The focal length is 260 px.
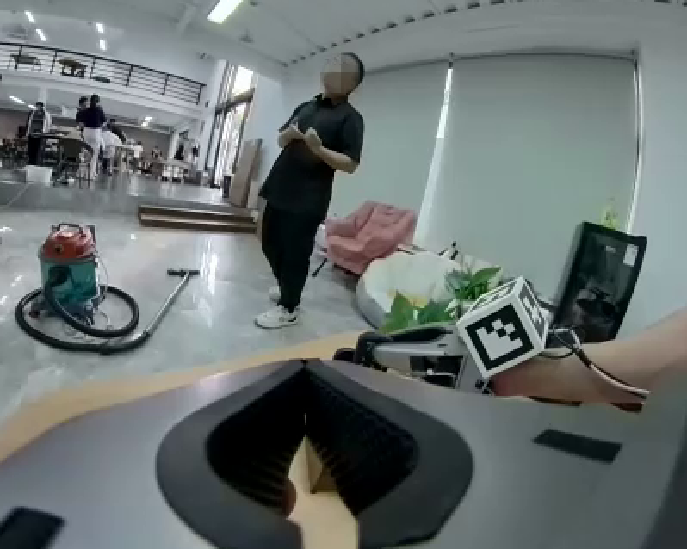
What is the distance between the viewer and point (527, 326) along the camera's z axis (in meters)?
0.23

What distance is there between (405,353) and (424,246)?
2.48 m

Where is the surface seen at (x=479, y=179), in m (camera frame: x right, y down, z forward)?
(1.282, -0.833, 2.226)

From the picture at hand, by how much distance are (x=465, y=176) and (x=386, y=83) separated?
155.8 centimetres

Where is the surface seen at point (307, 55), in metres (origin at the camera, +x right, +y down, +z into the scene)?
(-0.435, -3.248, 3.045)

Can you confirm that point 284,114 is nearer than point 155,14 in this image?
No

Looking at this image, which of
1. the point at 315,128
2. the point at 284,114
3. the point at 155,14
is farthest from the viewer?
the point at 284,114

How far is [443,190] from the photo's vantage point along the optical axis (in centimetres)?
246.3

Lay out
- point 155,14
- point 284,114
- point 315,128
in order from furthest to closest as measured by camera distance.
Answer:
point 284,114 → point 155,14 → point 315,128

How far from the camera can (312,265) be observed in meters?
2.94

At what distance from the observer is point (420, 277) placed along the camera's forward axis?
7.211ft

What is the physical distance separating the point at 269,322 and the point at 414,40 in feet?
9.87

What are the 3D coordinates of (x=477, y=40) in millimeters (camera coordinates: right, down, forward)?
(1373, -2111, 1781)

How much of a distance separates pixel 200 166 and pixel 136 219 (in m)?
2.45

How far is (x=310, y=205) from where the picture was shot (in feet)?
4.35

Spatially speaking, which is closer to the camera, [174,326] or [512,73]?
[174,326]

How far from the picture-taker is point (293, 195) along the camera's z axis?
4.281ft

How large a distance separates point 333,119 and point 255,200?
3.46 metres

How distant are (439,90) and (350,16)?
4.292 ft

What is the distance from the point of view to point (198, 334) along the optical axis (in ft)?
4.10

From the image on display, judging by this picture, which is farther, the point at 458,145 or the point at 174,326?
the point at 458,145

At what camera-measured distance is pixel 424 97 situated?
95.37 inches

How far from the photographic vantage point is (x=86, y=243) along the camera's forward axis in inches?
35.44
